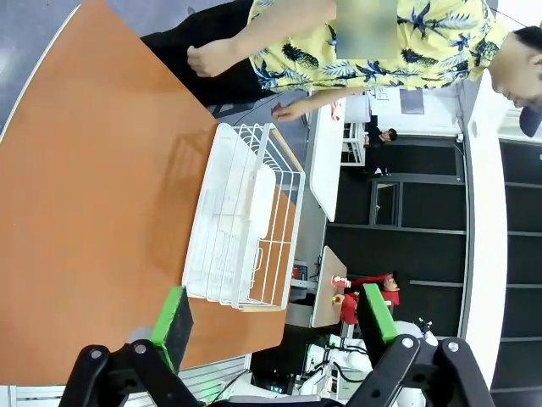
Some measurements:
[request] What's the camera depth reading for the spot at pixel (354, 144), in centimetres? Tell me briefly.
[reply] Roughly 424.9 cm.
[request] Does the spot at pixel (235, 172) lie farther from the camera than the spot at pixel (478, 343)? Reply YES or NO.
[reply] NO
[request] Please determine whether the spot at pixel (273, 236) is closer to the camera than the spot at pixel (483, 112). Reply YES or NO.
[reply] YES
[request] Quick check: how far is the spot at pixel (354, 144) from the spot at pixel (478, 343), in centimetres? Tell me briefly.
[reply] 362.2 cm or so.
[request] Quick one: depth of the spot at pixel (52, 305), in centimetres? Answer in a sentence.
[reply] The spot at pixel (52, 305) sits about 34.0 cm away.
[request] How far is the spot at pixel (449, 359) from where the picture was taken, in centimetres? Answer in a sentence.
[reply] I'd say 8.9 cm.
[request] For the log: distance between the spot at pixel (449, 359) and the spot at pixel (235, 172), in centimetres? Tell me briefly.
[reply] Approximately 65.5 cm.
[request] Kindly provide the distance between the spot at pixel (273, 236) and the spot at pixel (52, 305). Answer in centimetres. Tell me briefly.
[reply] Roughly 78.3 cm in a straight line.
